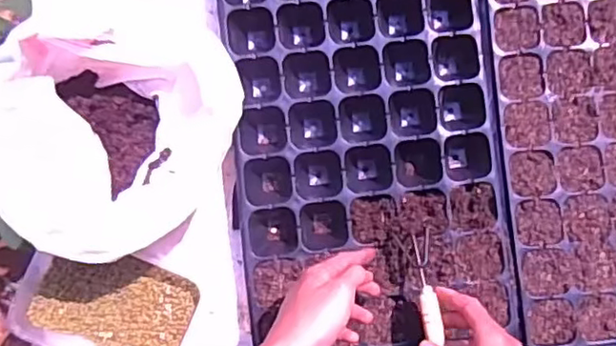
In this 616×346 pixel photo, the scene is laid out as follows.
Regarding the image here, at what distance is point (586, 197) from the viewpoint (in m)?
0.627

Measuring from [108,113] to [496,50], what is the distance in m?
0.417

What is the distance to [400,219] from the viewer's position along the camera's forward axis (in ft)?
2.069

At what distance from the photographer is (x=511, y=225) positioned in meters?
0.632

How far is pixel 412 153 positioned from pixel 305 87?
13.8cm

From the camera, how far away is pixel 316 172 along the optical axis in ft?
2.207

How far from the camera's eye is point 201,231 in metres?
0.682

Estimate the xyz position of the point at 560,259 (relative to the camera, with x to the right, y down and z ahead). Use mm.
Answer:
(264, 90, 625)

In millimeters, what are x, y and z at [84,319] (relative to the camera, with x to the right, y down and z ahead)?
(-229, 151, 669)

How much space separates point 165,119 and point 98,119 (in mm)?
82

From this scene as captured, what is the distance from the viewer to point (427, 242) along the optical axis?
625 millimetres

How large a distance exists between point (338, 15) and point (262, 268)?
0.285 metres

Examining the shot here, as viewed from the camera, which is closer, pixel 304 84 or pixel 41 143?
pixel 41 143

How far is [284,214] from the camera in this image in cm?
66.6

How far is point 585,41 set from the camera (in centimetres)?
63.3

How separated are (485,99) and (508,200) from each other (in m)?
0.109

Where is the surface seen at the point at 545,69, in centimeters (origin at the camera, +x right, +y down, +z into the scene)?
(25.4, -11.1, 63.4)

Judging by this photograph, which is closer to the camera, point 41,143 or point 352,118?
point 41,143

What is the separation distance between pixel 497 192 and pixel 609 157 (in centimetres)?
12.8

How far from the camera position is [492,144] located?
63.0 centimetres
